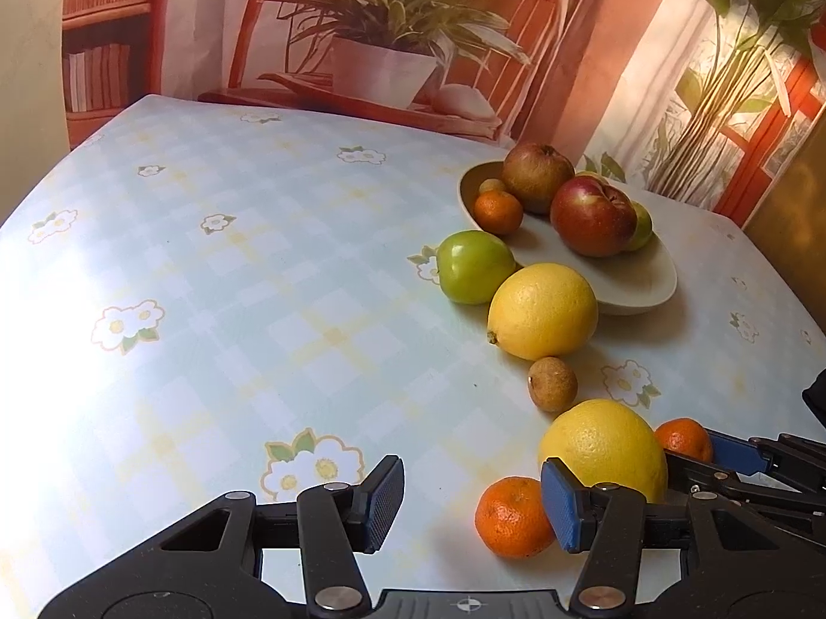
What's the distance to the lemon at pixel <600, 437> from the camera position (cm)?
18.5 cm

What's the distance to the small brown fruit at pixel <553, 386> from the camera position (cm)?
22.9 cm

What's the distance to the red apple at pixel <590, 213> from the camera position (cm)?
31.0 cm

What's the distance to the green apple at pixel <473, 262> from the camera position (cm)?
25.1 cm

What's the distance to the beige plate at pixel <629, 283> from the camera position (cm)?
35.2 cm

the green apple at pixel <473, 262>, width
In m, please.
0.046 m

